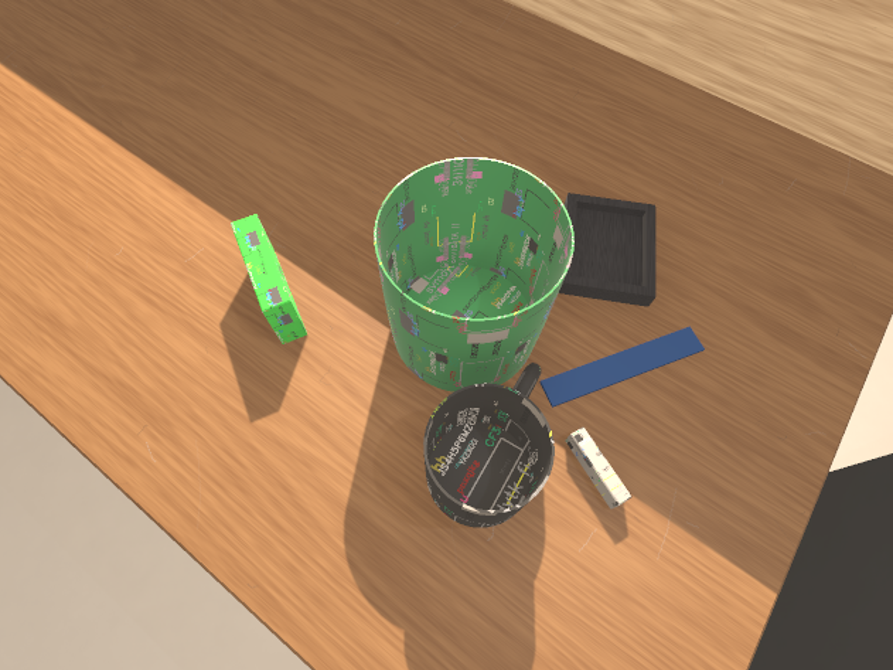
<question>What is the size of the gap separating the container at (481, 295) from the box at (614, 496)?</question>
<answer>approx. 57 mm</answer>
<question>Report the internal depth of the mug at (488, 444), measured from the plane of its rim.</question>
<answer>approx. 71 mm</answer>
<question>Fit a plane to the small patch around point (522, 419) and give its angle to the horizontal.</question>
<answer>approx. 90°</answer>
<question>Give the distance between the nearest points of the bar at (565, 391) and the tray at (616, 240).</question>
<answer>approx. 27 mm</answer>
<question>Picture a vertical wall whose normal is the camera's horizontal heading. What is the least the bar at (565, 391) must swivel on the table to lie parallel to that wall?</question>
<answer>approx. 21°</answer>
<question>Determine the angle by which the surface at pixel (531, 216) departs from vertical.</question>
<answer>approx. 0°</answer>
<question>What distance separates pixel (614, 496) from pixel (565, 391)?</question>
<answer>approx. 79 mm</answer>
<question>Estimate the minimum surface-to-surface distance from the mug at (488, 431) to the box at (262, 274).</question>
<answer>approx. 127 mm</answer>
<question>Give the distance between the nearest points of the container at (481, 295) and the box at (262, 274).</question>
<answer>approx. 63 mm</answer>
